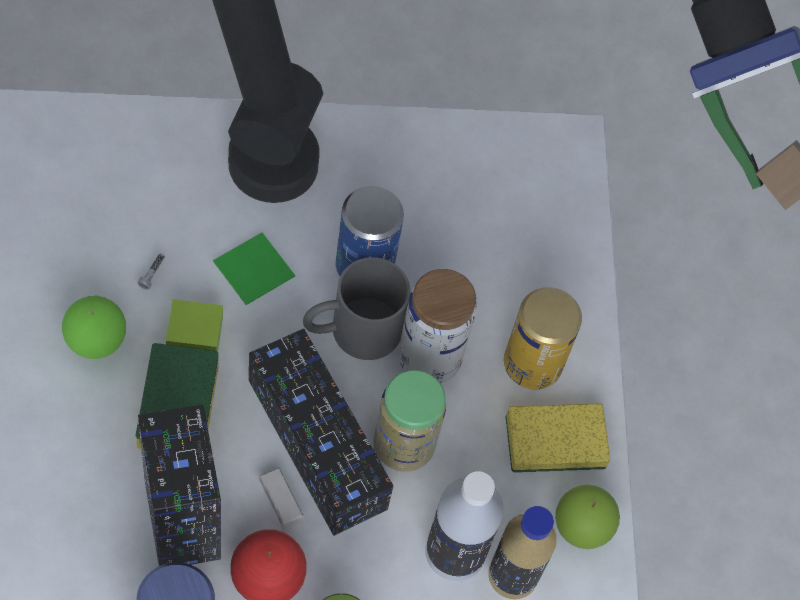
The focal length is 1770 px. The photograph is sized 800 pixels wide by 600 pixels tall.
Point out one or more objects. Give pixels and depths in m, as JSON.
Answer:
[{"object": "block", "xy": [195, 325], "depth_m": 1.892}, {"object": "mug", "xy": [369, 299], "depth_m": 1.955}]

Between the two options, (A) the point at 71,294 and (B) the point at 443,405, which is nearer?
(B) the point at 443,405

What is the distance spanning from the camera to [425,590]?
1.813m

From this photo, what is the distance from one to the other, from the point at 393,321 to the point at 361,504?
20.0 cm

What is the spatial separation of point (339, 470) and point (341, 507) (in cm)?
4.0

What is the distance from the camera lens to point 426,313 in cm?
179.3

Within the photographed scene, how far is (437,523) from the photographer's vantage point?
68.33 inches

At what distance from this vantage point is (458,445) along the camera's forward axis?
6.199 feet

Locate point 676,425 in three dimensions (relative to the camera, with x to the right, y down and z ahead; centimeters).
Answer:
(41.0, 18.6, 262.8)

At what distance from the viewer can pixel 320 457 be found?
1.792 m

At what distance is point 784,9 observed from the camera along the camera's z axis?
9.852 ft

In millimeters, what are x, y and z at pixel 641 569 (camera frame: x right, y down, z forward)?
(344, 384, 2520)

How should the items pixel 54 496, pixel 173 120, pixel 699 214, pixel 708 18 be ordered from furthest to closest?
pixel 699 214 > pixel 173 120 > pixel 54 496 > pixel 708 18

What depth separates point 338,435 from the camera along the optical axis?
5.922ft

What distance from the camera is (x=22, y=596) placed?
1.772 meters

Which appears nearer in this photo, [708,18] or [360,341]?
[708,18]

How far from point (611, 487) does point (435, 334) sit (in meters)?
0.262

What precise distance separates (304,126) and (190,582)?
1.705ft
